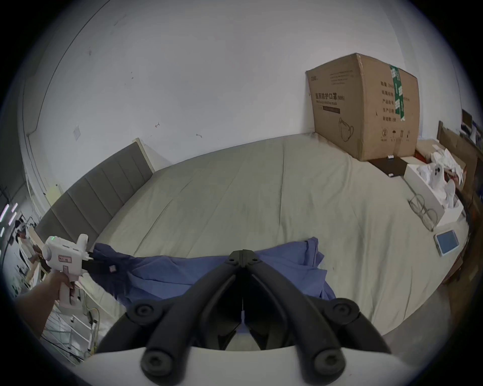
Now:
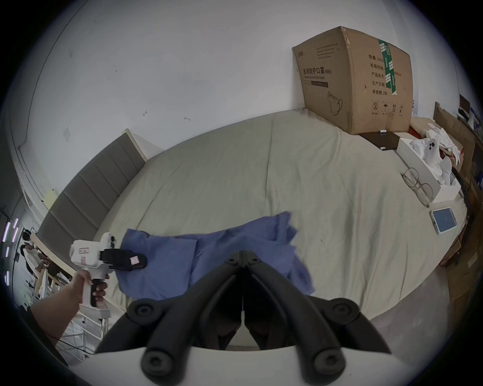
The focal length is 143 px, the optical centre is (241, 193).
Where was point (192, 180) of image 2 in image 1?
[202, 200]
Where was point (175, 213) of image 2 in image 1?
[184, 232]
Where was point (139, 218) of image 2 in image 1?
[145, 232]
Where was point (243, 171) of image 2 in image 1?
[256, 196]
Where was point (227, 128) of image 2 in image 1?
[237, 148]
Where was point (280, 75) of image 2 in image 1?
[293, 98]
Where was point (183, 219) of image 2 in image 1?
[193, 239]
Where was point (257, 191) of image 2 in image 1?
[270, 218]
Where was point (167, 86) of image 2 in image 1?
[182, 100]
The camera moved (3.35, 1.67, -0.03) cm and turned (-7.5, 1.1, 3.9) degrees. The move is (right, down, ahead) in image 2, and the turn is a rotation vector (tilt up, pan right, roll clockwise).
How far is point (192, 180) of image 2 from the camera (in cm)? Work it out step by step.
Match in image 1: (202, 200)
Lens distortion: small
With the camera's turn undone = (202, 200) rotated by (7.5, -1.1, -3.9) degrees = (199, 184)
Parallax in x = 199 - 192 = 7 px, too small to triangulate
Depth by eye ≈ 55.5 cm
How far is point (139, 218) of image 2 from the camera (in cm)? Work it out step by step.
Match in image 1: (145, 232)
Lens distortion: too large to triangulate
Depth by eye ≈ 48.8 cm
